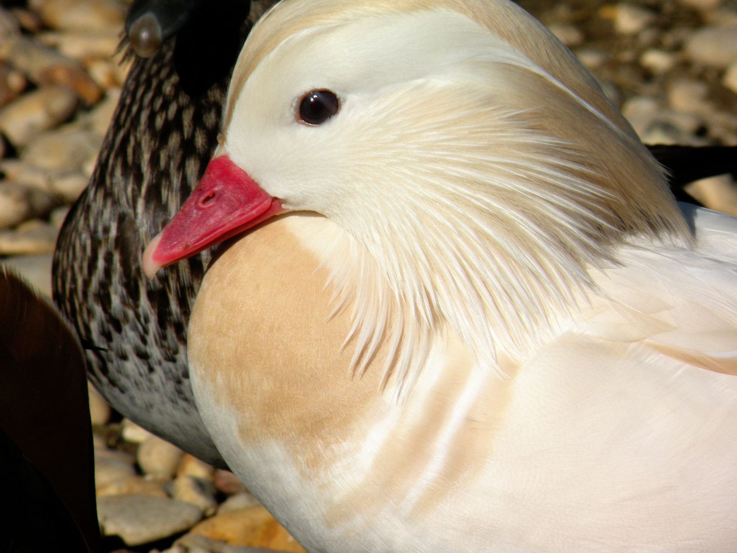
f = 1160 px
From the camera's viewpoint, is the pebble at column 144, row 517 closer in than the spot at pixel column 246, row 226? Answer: no
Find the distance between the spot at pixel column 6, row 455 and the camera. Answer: 295 millimeters
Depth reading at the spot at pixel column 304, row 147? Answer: 282 millimeters
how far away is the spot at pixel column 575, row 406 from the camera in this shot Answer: 259 millimeters
